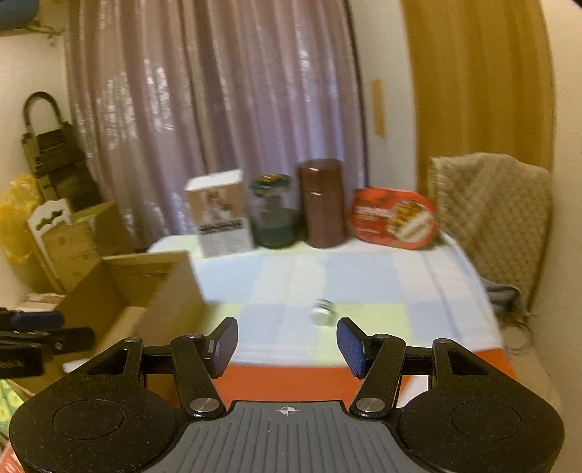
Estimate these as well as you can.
the surface at (448, 227) camera depth: 650 mm.
the surface at (282, 355) distance from viewpoint: 401 mm.
estimated 3D distance, the surface at (470, 113) to the surface at (162, 158): 1595 mm.
the surface at (192, 295) z-depth: 470 mm.
